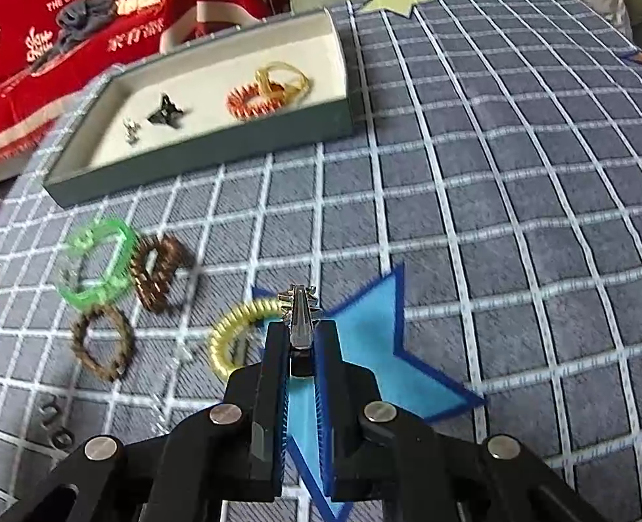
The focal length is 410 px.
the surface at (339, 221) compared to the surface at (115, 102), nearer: the surface at (339, 221)
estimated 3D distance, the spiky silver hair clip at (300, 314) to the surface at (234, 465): 0.07 m
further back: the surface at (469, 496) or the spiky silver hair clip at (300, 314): the spiky silver hair clip at (300, 314)
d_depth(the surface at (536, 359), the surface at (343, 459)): 0.10 m
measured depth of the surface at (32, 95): 1.07 m
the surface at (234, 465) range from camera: 0.07 m
